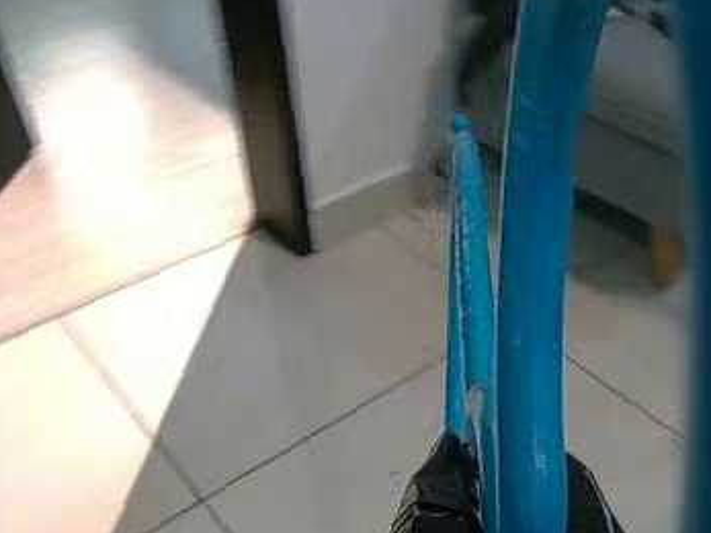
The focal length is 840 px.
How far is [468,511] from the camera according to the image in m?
0.076

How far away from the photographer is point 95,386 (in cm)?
116.1

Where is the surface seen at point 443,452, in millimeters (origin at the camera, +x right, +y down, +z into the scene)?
(9, 20, 87)

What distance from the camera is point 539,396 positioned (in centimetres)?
6.9

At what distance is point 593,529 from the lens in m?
0.071

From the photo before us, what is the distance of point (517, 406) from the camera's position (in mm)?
68

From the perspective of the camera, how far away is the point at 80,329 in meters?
1.259

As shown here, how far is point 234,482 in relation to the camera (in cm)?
101.9

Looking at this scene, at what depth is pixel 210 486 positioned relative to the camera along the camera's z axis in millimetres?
1016

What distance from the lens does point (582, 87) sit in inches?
2.84
